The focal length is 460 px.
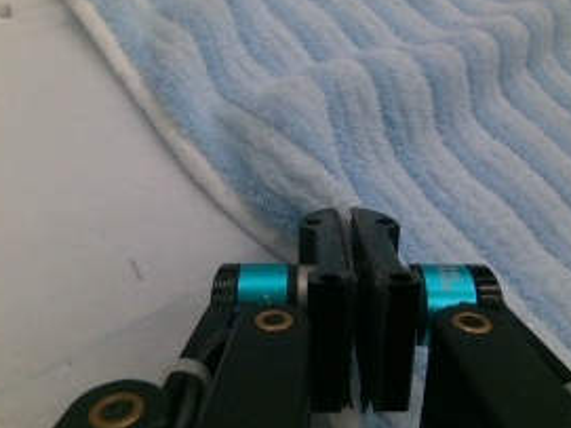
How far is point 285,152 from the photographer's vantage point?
0.395ft

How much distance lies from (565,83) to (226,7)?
0.13 m

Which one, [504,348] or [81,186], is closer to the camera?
[504,348]

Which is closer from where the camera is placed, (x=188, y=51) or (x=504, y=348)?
(x=504, y=348)

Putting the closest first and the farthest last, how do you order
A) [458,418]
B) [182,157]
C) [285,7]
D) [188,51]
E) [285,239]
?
[458,418], [285,239], [182,157], [188,51], [285,7]

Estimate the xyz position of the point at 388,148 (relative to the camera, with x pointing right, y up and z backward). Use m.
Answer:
(0.032, 0.020, -0.141)

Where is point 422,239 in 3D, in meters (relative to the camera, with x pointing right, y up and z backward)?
(0.038, -0.007, -0.125)

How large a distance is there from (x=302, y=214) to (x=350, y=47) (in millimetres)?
89

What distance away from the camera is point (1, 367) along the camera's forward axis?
0.301ft

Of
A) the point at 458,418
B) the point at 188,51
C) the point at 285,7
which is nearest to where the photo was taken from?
the point at 458,418

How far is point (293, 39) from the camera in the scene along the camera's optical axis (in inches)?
6.46

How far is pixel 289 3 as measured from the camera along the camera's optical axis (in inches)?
6.89

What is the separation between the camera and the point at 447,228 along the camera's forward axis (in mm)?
128

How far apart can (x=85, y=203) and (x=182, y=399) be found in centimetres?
7.1

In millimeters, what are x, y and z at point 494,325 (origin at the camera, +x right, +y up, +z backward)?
(32, -17, -68)

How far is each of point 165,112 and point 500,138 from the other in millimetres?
109

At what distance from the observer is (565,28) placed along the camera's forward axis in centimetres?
19.8

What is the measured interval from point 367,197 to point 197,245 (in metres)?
0.05

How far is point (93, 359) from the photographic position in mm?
95

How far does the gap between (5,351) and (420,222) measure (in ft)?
0.34

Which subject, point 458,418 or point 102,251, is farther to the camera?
point 102,251

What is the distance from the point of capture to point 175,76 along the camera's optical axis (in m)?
0.14

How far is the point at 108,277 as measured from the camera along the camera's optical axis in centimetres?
10.6
